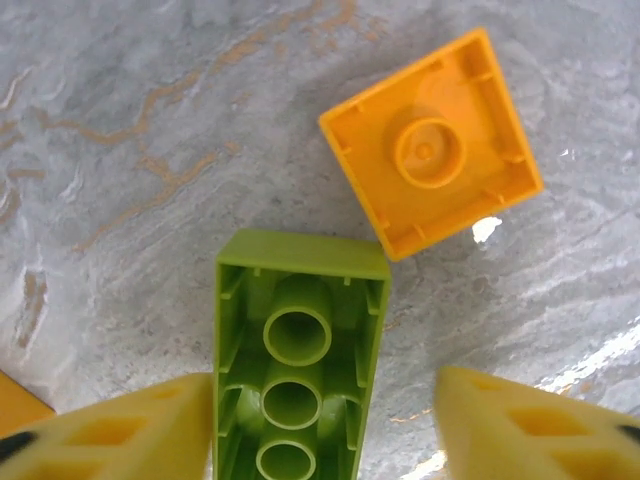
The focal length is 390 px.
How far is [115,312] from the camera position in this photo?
0.099m

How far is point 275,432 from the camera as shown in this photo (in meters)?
0.084

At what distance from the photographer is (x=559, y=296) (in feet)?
0.308

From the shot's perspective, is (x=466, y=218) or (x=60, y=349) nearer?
(x=466, y=218)

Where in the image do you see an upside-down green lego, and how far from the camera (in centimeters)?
[300,350], 7.9 centimeters

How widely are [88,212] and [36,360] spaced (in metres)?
0.047

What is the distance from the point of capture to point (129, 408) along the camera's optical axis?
0.073 meters

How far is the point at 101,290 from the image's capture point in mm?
97

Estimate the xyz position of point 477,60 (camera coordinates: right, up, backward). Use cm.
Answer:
(2.8, 3.2, -6.9)

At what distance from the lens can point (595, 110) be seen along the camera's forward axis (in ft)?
0.265

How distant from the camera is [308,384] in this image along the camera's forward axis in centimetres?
7.8

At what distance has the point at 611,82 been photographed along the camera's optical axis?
0.079 meters

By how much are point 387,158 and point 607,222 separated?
5.5 cm

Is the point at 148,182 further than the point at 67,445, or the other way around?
the point at 148,182

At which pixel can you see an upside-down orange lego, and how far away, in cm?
(432, 140), 7.5 cm

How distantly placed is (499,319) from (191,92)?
3.50 inches

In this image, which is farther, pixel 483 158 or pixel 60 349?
pixel 60 349

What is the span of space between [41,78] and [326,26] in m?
0.061

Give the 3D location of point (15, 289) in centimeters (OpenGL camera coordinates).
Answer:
(-7.7, -1.2, -9.8)
